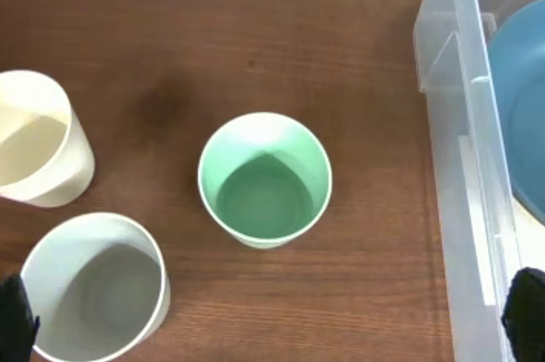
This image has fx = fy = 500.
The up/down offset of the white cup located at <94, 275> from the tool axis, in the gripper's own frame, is 17.1cm down.
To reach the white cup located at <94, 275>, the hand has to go left.
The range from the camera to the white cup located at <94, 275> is 33.9cm.
